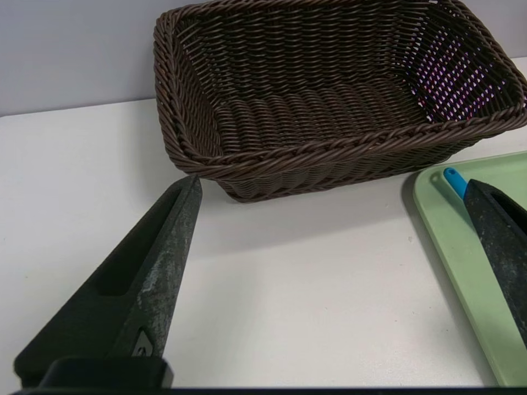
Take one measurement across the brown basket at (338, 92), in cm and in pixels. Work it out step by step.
Physical size ≈ 29.8 cm
Edges: (158, 114), (506, 55)
Apparent size = √((506 − 158)² + (114 − 55)²) = 353 px
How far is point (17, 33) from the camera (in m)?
0.33
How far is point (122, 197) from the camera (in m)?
0.34
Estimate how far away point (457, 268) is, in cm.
30.7
